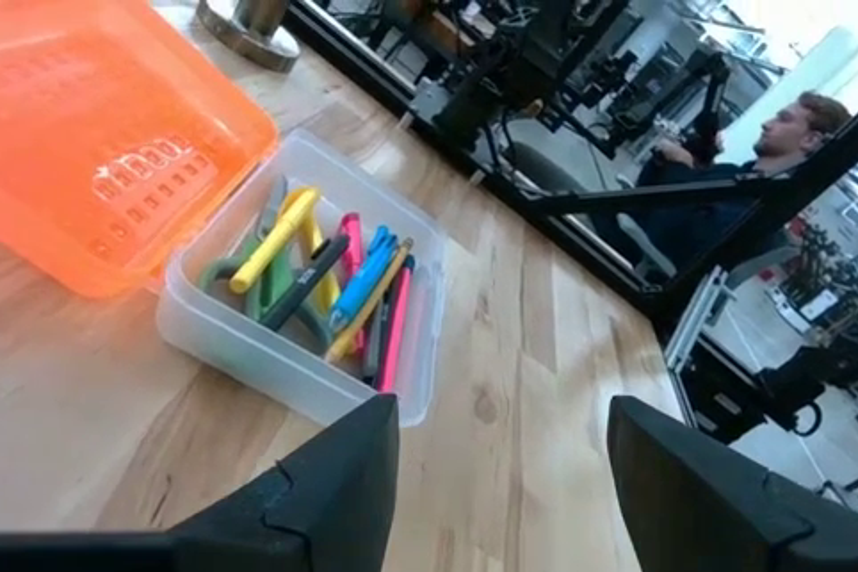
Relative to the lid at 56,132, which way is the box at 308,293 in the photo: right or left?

right

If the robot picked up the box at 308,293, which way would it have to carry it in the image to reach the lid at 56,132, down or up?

up

